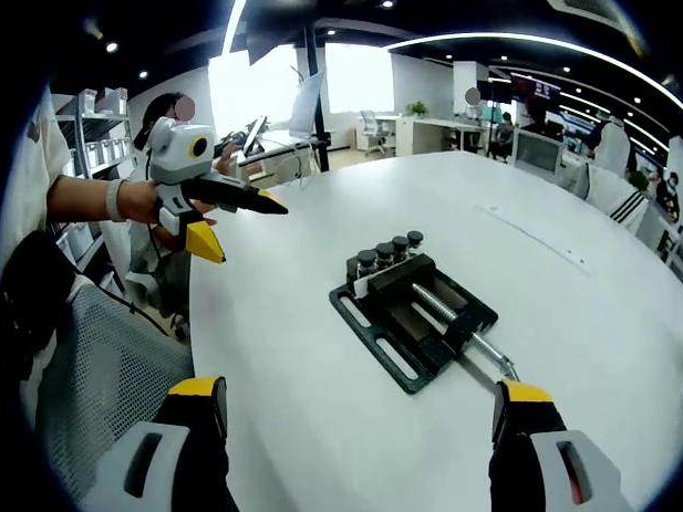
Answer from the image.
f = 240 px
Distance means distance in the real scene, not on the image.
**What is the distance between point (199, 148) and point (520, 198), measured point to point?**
65.8 centimeters.

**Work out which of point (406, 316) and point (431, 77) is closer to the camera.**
Point (406, 316).

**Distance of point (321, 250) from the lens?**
35.2 centimeters.

